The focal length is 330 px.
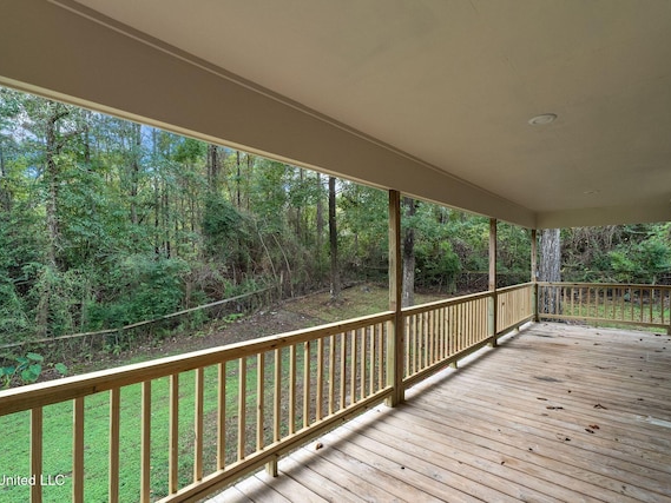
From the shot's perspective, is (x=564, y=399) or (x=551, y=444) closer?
(x=551, y=444)

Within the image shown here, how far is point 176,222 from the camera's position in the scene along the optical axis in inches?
277

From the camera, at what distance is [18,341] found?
4.60 meters

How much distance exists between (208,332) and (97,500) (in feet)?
15.1

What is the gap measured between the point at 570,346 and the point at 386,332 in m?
3.92

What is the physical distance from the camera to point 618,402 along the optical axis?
3.22 m

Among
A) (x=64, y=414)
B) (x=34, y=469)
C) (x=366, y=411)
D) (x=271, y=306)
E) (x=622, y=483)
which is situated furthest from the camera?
(x=271, y=306)

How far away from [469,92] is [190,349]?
6.24 m

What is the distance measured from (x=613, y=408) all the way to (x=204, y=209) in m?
7.49

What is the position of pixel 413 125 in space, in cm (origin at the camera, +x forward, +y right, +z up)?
(257, 60, 98)

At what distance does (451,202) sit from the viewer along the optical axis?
417 cm

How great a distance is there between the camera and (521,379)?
152 inches

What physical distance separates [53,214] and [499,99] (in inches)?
238

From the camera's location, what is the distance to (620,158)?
3398mm

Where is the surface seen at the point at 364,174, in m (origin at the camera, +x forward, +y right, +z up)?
(2.80, 0.25, 0.64)

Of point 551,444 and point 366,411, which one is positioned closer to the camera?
point 551,444

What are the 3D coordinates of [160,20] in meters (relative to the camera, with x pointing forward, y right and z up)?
(1.44, -0.75, 0.99)

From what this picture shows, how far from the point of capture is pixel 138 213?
21.2 feet

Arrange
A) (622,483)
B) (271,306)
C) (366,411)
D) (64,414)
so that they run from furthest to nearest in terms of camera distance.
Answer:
(271,306) → (64,414) → (366,411) → (622,483)

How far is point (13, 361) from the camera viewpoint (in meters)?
4.61

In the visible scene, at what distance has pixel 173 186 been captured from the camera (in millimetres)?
7032

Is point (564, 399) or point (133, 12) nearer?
point (133, 12)

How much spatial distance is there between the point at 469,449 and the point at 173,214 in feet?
22.0
